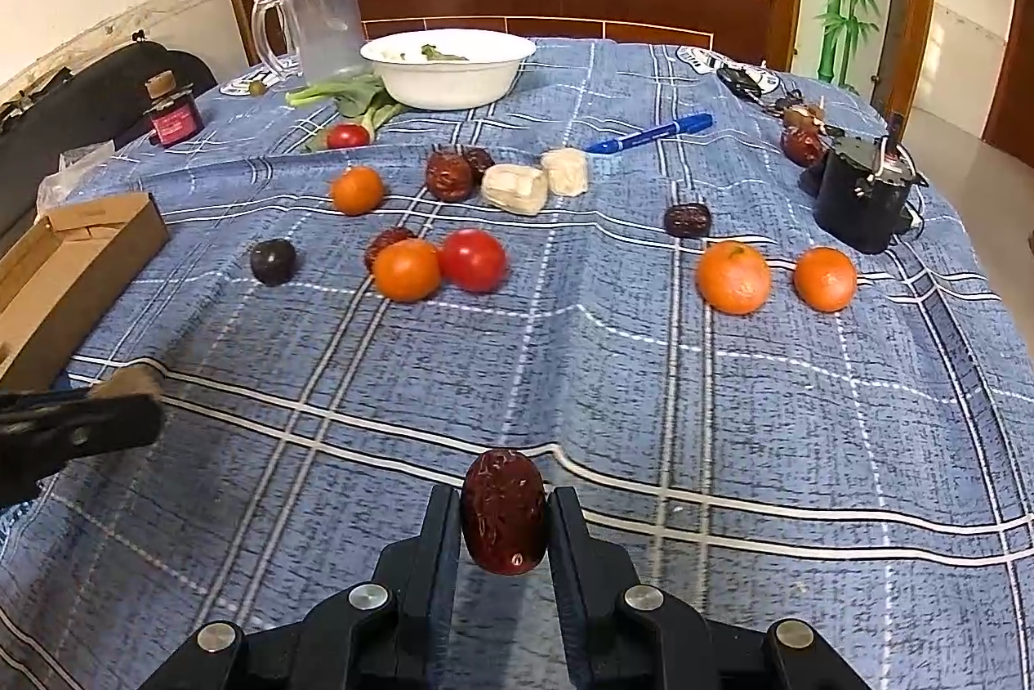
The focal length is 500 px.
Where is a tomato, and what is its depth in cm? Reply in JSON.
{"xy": [474, 260], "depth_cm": 21.9}
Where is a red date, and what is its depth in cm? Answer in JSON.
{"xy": [505, 521], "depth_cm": 11.2}
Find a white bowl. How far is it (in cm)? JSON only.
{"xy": [448, 67], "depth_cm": 33.2}
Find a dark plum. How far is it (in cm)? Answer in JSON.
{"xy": [273, 260], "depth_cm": 24.5}
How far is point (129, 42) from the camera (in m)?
0.914
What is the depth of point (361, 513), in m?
0.167
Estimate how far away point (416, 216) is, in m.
0.284
